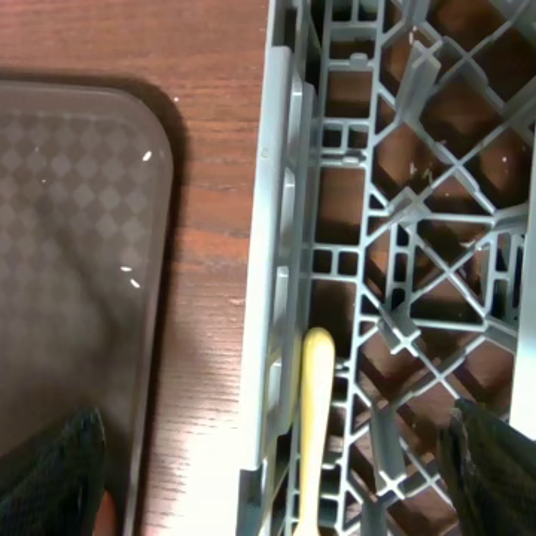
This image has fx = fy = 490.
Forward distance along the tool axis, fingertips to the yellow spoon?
It's 134 mm.
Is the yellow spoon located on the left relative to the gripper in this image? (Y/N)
N.
